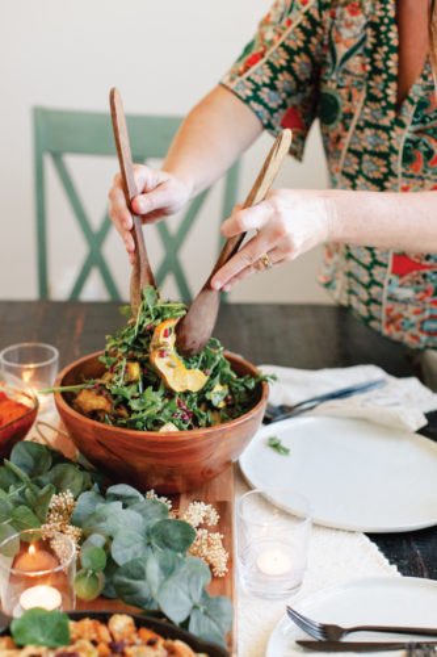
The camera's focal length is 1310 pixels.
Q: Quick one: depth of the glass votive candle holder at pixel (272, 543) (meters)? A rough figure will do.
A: 1.39 m from the camera.
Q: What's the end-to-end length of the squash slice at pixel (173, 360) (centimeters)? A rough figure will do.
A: I'd say 8 cm.
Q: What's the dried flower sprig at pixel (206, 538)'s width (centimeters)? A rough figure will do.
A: Somewhere near 4 cm.
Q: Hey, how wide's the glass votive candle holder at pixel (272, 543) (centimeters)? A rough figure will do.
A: Best guess: 7 cm.
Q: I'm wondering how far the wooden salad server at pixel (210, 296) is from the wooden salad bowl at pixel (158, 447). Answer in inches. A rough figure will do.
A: About 8 in, straight-line.
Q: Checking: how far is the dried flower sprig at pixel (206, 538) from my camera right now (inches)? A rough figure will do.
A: Approximately 54 in.
